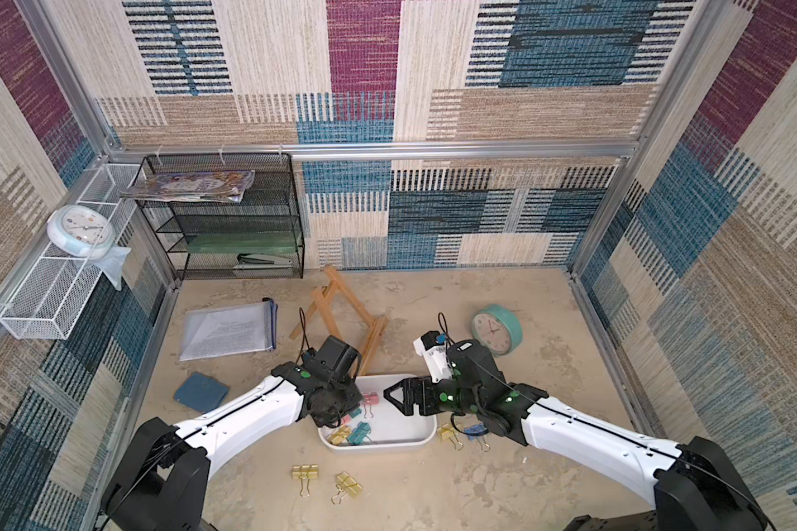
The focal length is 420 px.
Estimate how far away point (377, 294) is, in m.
1.19
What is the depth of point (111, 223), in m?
0.79
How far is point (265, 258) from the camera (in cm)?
110.9
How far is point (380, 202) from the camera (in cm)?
109.4
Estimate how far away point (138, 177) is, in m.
0.90
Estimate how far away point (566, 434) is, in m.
0.55
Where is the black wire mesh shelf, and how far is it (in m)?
(260, 234), 1.150 m
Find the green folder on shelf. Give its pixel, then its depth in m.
(266, 243), 1.024 m
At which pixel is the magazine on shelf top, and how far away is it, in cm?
(184, 186), 89.1 cm
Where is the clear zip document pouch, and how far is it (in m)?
(251, 327), 1.089 m
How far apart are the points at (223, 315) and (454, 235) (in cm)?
66.8
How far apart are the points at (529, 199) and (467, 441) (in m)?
0.63
